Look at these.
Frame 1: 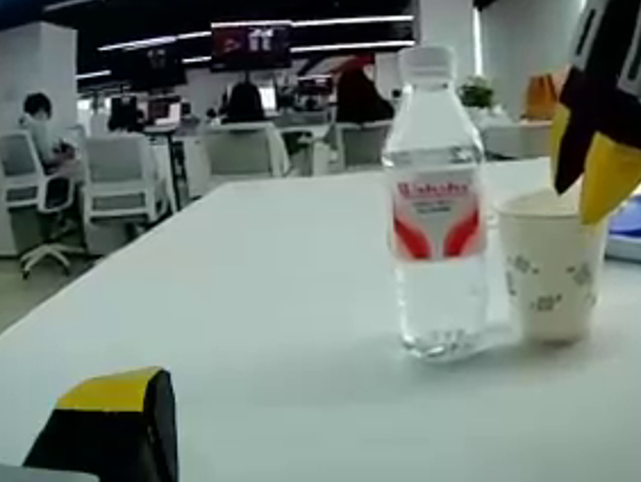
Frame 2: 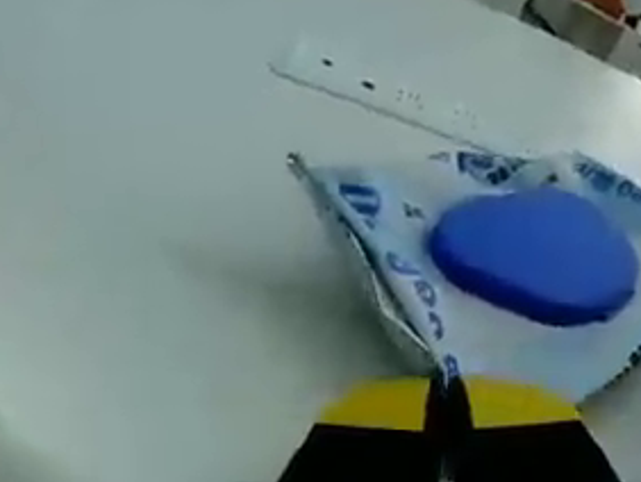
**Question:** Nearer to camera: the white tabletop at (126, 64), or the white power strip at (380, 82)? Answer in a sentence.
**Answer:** The white tabletop is in front.

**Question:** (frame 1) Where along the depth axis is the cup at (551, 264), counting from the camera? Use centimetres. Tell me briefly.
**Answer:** Estimated at 24.5 centimeters.

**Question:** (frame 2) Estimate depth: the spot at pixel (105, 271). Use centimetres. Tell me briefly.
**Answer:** Around 15.5 centimeters.

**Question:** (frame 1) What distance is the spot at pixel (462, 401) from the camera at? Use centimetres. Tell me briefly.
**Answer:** Maybe 23.3 centimeters.

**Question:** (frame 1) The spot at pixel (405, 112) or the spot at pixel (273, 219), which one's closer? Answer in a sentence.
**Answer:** The spot at pixel (405, 112) is nearer the lens.

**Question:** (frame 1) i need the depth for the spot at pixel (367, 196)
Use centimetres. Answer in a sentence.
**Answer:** The spot at pixel (367, 196) sits about 84.9 centimeters away.

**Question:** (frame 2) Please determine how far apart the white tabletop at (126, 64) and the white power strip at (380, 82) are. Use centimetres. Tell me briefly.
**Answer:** Just about 18.4 centimeters.

